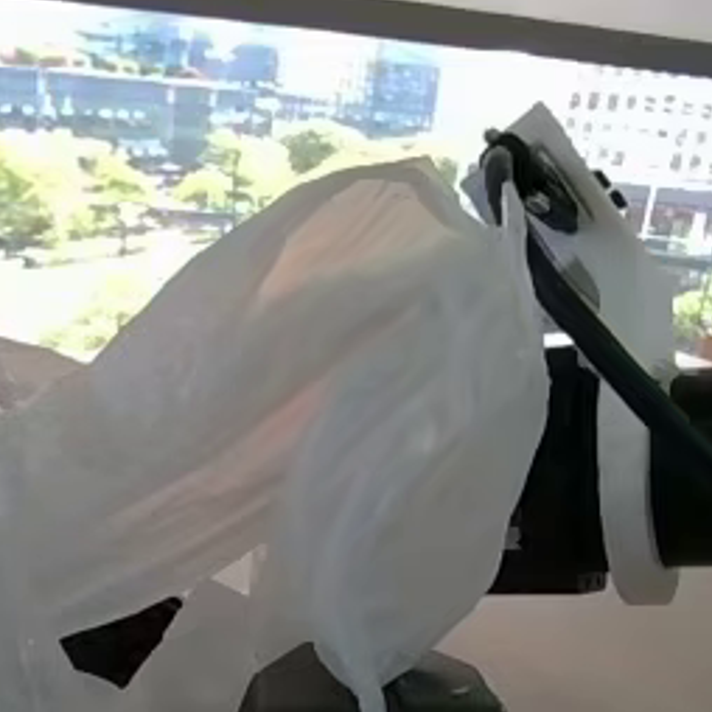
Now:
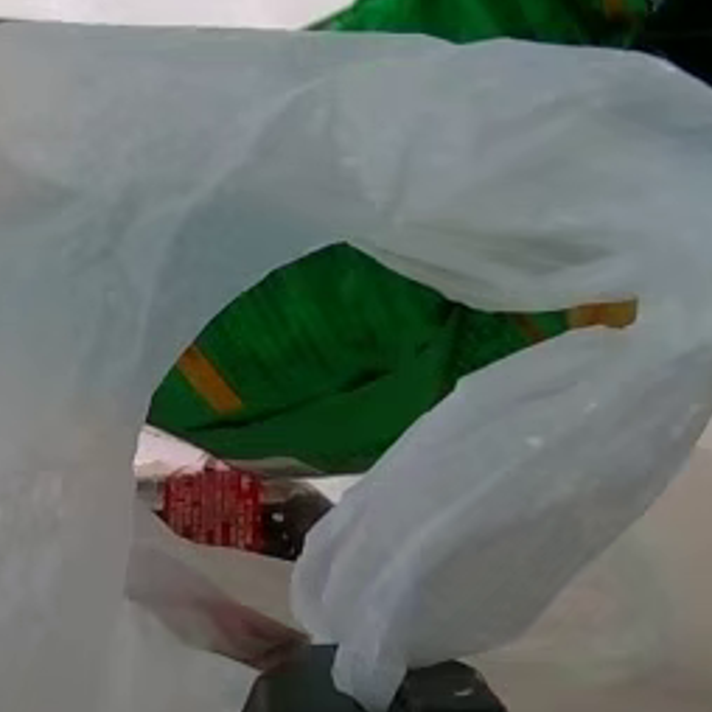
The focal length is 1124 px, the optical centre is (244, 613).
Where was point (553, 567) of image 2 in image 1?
moved
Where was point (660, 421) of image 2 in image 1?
moved
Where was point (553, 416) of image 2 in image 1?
moved
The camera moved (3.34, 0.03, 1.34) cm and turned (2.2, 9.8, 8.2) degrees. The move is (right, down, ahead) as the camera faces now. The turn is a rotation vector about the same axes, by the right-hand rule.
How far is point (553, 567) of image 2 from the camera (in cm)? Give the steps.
In image 1: it moved, so can't triangulate
Estimated depth ≈ 9.3 cm
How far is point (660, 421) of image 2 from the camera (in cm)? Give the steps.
In image 1: it moved, so can't triangulate
Estimated depth ≈ 9.2 cm
